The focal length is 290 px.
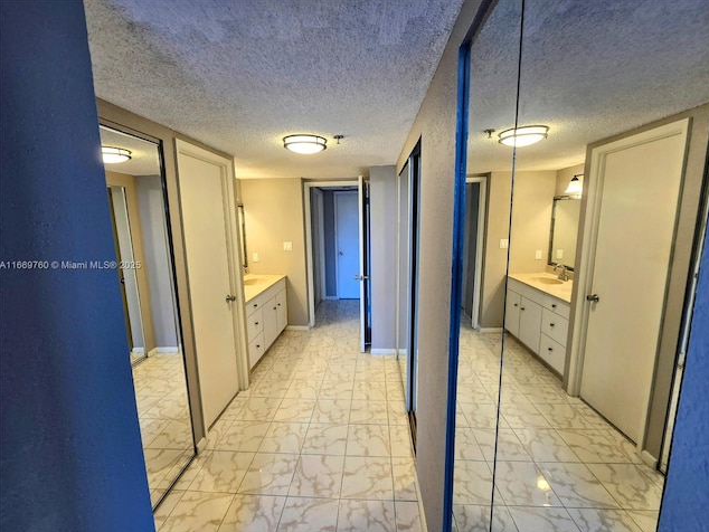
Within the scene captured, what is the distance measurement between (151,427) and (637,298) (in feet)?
7.38

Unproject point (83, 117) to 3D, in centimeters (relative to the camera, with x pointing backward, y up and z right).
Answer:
(-64, 33, -61)

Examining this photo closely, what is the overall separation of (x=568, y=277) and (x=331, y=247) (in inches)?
211

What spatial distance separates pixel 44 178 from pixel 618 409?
117 cm

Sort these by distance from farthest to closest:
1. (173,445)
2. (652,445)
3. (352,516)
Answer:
(173,445) > (352,516) > (652,445)

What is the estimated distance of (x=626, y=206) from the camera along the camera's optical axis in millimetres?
468

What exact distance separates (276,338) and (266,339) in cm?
46

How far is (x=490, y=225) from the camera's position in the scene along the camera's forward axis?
101cm

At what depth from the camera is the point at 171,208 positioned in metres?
1.81

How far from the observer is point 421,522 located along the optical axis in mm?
1510

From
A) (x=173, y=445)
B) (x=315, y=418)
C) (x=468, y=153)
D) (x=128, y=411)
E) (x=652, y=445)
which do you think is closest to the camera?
(x=652, y=445)

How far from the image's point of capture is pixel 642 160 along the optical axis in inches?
17.3

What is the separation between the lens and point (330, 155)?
2616mm

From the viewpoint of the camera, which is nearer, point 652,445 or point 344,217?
point 652,445

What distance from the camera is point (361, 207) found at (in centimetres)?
310

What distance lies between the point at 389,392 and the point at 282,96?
8.20ft

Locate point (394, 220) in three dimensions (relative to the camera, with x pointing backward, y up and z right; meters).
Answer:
(-3.17, 0.50, 0.44)

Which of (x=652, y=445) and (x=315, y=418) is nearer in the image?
(x=652, y=445)

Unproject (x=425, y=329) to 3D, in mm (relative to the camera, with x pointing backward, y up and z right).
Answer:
(-1520, -336, 379)

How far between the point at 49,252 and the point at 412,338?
221 centimetres

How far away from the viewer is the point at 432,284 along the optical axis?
1335 millimetres

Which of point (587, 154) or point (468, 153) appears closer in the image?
point (587, 154)

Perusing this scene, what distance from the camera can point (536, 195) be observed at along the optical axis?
761mm
